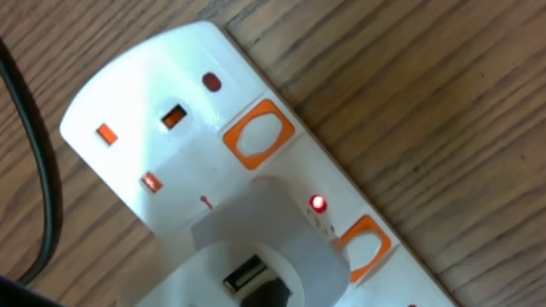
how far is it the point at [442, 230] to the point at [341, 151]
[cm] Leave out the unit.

5.2

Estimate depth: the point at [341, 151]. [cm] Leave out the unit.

16.7

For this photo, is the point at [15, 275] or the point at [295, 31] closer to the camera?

point at [295, 31]

